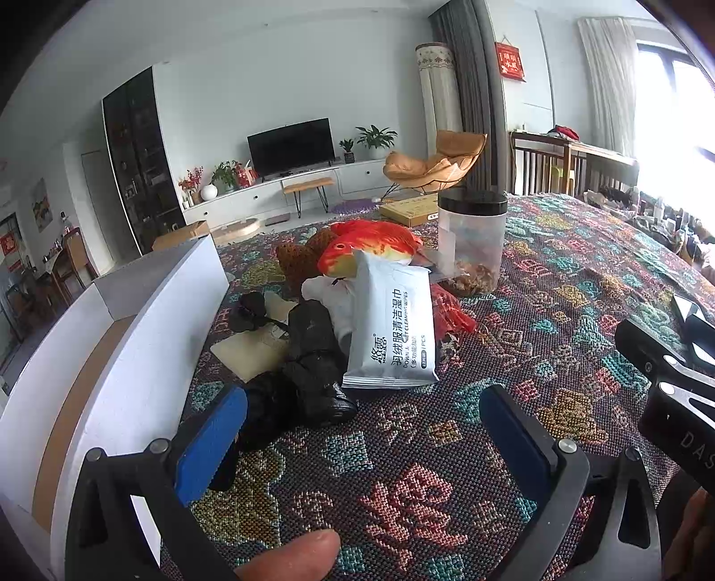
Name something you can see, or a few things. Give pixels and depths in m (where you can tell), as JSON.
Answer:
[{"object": "bench", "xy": [310, 185], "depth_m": 2.372}, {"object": "clear jar", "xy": [471, 238]}, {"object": "wipes pack", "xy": [393, 330], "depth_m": 0.211}, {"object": "red fish toy", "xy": [370, 243], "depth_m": 0.272}, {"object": "white box", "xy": [148, 322], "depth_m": 0.201}]

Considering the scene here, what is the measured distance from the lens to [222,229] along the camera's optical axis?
2485 millimetres

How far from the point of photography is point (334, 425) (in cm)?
20.5

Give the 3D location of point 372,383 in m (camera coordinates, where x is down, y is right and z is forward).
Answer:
(0.058, 0.008, 0.203)

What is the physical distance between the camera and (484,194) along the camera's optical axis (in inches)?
11.18

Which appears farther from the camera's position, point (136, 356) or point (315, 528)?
point (136, 356)

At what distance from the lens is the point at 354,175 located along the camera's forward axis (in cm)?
259.5

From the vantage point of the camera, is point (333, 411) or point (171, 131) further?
point (171, 131)

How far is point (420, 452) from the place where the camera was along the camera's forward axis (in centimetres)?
17.6

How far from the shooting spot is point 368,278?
0.725 feet

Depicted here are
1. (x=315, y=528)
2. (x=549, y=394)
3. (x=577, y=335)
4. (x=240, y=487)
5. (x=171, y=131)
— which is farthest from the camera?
(x=171, y=131)

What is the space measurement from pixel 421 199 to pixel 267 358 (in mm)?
536

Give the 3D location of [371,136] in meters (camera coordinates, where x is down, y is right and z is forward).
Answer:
(-1.779, 0.100, 2.473)

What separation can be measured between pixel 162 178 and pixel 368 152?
7.551ft

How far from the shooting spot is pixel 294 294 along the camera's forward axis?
0.372m

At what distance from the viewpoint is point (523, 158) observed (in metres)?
1.921

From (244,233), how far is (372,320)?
8.313 ft

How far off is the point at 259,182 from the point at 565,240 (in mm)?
2847
